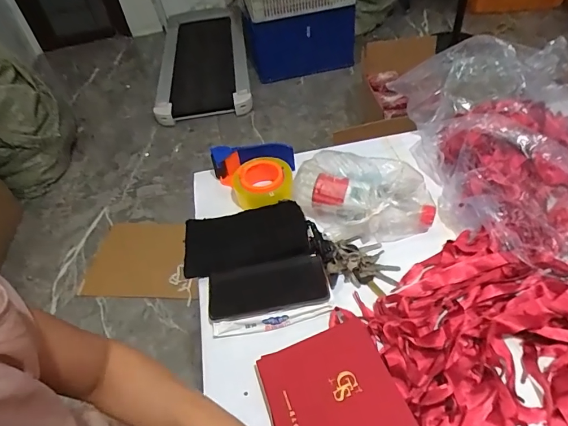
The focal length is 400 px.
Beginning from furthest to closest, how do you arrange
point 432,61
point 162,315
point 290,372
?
point 162,315 → point 432,61 → point 290,372

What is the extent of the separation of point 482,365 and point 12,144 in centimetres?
221.2

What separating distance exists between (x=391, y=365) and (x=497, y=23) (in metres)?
2.499

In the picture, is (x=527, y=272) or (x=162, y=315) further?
(x=162, y=315)

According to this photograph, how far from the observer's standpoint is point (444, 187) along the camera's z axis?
66.3 cm

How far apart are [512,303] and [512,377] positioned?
0.092m

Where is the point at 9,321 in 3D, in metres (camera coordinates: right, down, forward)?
(-0.173, 0.068, 0.251)

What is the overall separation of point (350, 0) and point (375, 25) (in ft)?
1.427

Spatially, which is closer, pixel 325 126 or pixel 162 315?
pixel 162 315

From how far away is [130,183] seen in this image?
2.031m

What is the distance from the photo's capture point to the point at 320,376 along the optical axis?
1.514 ft

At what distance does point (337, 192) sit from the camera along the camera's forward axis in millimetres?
634

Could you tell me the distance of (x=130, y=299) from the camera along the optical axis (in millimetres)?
1578

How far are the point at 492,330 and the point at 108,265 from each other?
1.607 m

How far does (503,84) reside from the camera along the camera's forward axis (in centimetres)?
63.4

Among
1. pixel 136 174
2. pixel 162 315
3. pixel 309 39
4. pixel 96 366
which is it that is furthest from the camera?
pixel 309 39

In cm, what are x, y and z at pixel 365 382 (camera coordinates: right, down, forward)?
(9.2, 19.0, 44.8)

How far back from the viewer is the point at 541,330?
0.478 metres

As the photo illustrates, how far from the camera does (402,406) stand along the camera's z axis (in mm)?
423

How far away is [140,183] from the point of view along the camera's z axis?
6.652 feet

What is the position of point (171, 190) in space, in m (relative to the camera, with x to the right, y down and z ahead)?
(-0.554, -0.112, 1.959)

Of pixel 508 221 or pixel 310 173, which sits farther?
pixel 310 173

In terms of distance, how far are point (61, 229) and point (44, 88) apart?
0.750 metres
